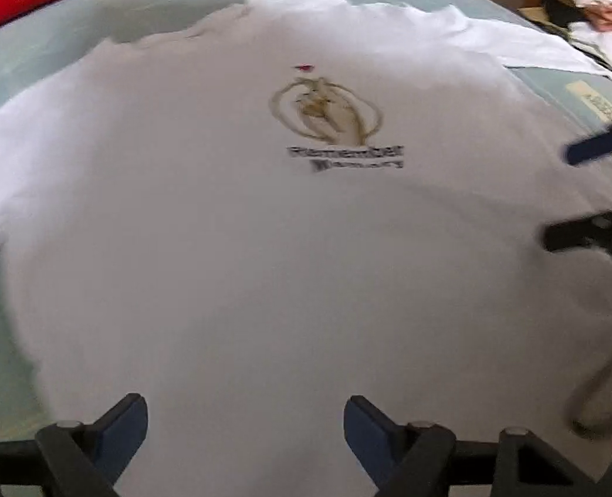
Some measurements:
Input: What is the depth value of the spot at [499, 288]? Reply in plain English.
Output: Its depth is about 8.6 in.
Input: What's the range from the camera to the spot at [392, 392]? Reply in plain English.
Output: The camera is 7.0 in from the spot at [392, 392].
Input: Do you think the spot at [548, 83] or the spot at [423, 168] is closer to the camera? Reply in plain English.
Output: the spot at [423, 168]
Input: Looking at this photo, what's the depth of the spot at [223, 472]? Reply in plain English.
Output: About 5.8 in from the camera.
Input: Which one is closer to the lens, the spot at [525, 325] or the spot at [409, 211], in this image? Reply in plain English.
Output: That's the spot at [525, 325].
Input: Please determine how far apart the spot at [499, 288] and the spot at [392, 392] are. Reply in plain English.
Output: Somewhere around 3.5 in.
